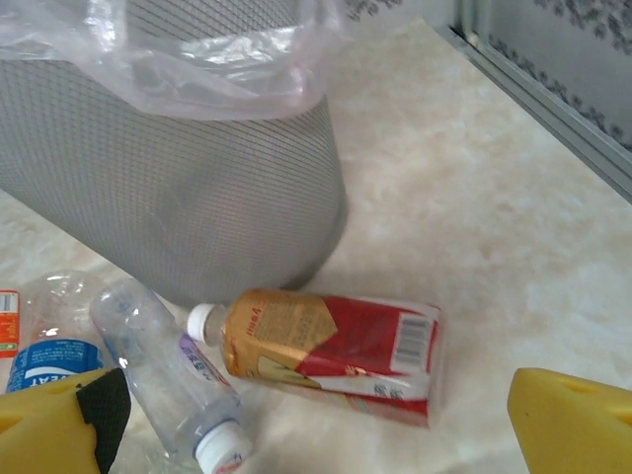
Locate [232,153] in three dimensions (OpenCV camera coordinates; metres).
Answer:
(-0.045, -0.047, 0.210)

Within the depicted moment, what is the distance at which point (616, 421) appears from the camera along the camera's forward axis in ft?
0.217

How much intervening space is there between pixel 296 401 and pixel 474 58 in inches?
18.34

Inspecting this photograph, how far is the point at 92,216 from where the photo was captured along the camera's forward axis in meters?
0.222

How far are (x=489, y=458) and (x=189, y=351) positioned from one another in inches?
8.19

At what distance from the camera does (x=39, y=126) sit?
0.164m

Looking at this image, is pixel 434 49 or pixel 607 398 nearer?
pixel 607 398

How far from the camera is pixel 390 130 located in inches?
16.69

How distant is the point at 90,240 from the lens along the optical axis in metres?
0.246

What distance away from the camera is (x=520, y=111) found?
392 millimetres

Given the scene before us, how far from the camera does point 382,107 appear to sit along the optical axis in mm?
452

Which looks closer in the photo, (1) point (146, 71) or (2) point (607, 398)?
(2) point (607, 398)

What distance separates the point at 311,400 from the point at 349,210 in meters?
0.176

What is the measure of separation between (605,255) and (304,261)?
22.4 centimetres

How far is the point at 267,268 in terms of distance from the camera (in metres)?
0.293

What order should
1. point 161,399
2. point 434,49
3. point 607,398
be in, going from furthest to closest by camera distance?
1. point 434,49
2. point 161,399
3. point 607,398

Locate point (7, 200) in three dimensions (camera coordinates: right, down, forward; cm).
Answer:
(-44.7, -5.8, 55.6)

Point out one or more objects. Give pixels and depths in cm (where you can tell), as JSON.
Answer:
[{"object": "bin", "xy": [168, 197], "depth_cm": 21.5}, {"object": "clear bottle", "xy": [173, 380]}, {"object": "red-and-gold bottle", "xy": [336, 351], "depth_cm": 22.4}]
